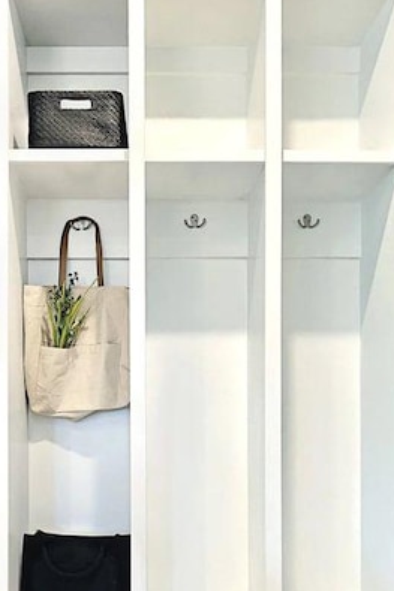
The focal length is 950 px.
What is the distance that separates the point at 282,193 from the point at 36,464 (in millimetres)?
1146

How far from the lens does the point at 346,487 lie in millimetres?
3029

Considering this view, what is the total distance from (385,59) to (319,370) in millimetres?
945

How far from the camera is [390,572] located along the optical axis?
2667mm

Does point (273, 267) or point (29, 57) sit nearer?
point (273, 267)

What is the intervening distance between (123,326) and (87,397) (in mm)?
245

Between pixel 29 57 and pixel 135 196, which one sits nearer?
pixel 135 196

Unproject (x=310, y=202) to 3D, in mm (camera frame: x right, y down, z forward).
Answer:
(358, -285, 3093)

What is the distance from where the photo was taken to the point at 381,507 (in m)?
2.78

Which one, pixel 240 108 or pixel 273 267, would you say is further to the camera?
pixel 240 108

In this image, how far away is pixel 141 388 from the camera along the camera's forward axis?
99.0 inches

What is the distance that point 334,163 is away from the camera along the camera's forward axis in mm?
2664

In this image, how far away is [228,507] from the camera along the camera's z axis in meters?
3.01

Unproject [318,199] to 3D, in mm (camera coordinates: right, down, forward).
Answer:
(378, -292, 3065)

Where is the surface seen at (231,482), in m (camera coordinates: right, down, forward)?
(0.11, 0.60, 3.02)

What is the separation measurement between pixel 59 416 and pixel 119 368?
25 centimetres

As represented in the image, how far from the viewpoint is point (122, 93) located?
9.53ft

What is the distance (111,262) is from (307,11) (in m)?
0.94

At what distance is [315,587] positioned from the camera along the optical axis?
9.79 feet

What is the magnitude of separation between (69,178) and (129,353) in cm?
54

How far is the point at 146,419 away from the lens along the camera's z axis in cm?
278
